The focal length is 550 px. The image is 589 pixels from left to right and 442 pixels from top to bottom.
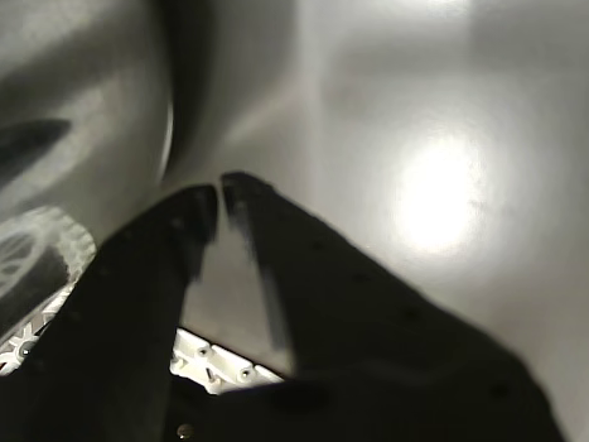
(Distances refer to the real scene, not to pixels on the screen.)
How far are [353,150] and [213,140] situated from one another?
0.167 feet

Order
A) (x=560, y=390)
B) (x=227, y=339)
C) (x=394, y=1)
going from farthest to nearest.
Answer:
(x=227, y=339) > (x=560, y=390) > (x=394, y=1)

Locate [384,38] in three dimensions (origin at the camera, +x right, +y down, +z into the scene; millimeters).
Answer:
(22, -43, 122)

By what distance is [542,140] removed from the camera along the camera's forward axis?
0.11 m

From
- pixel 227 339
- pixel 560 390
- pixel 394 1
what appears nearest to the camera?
pixel 394 1

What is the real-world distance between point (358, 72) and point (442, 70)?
0.02 meters

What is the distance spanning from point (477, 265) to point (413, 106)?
49mm

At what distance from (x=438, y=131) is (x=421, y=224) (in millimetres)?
31

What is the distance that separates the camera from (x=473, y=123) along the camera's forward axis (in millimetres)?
122

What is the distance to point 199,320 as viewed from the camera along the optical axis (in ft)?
0.82

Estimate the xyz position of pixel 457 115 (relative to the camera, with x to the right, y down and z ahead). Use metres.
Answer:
(0.039, -0.025, 0.124)

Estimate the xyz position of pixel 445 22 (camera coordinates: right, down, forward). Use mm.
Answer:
(34, -44, 110)

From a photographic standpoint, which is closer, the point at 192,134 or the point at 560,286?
the point at 560,286

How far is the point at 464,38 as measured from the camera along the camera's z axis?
0.362ft

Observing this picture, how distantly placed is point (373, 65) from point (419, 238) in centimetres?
5.2

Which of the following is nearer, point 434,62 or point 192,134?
point 434,62

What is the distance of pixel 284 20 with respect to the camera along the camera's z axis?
133 millimetres

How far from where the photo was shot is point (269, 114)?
0.16 m

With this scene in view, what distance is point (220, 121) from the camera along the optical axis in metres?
0.17

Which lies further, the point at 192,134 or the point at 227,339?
the point at 227,339

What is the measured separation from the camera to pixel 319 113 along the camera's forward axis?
0.15m

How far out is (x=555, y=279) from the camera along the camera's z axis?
133mm

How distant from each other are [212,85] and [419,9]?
0.237 ft
